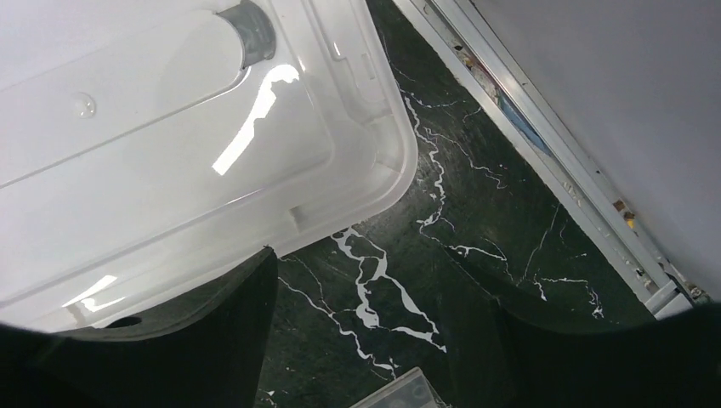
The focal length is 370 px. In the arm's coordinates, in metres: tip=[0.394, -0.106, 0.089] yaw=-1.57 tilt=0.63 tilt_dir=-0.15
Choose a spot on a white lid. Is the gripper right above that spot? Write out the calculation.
White lid: pixel (186, 159)
Going straight down, the gripper lands at: (333, 209)
Offset right in the image ≈ -0.078 m
Offset up in the image ≈ 0.030 m
Image right, in the arm's axes = (cos(yaw), sin(yaw)) = (cos(-1.57), sin(-1.57)) = (0.001, -1.000)
Image up, in the arm's axes = (-sin(yaw), cos(yaw)) = (1.000, 0.001)
Move = offset right * image right + offset up * image up = -0.078 * (0.001, -1.000) + 0.030 * (1.000, 0.001) = (0.030, 0.078) m
New position = tip + move = (0.394, -0.106) + (0.030, 0.078) = (0.424, -0.028) m
Distance to move = sqrt(0.030^2 + 0.078^2) = 0.084 m
Lined up (within 0.02 m)? 0.084 >= 0.02, so no
